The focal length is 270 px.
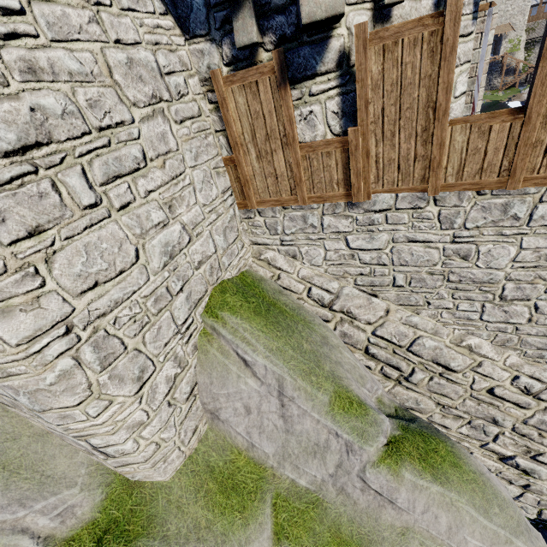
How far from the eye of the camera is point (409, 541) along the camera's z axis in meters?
4.22

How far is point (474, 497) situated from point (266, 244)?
5588 mm

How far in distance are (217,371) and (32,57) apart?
414cm

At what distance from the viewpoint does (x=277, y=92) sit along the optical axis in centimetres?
398

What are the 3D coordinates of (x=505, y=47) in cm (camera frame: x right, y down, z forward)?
(4683, -4564, 5517)

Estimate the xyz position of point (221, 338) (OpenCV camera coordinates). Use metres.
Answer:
(-0.85, 1.05, 4.44)

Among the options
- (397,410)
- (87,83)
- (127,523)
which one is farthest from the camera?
(397,410)

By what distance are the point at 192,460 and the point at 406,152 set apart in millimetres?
5666

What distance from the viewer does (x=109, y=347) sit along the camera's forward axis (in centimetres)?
303

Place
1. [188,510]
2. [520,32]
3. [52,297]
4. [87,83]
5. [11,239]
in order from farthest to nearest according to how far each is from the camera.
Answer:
[520,32] → [188,510] → [87,83] → [52,297] → [11,239]

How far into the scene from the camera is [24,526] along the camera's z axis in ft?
11.5

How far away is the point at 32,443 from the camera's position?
373 cm

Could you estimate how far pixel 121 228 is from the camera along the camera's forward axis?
3.13 metres

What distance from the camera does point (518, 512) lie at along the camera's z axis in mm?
4755

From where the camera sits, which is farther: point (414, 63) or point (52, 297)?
point (414, 63)

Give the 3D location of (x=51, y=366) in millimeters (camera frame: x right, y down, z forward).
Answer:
(-2133, 897, 2639)

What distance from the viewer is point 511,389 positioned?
18.4ft

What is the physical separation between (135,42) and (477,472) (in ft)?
27.0

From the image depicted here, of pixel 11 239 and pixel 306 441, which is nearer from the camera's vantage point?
pixel 11 239

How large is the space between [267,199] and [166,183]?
6.30 ft

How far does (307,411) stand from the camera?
4.33 meters

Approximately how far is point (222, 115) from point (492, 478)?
314 inches

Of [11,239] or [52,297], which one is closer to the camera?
[11,239]
